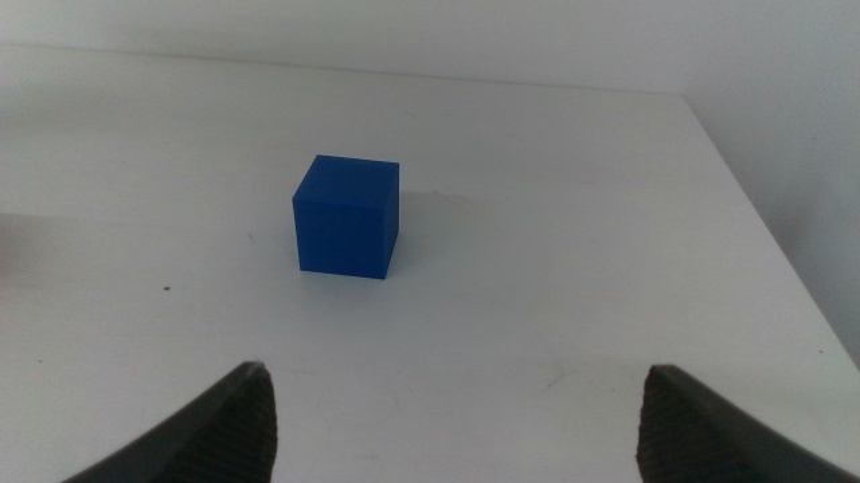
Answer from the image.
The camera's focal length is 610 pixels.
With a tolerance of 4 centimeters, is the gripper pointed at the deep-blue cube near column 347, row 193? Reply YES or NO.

NO

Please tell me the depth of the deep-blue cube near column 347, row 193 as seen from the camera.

34.5 centimeters

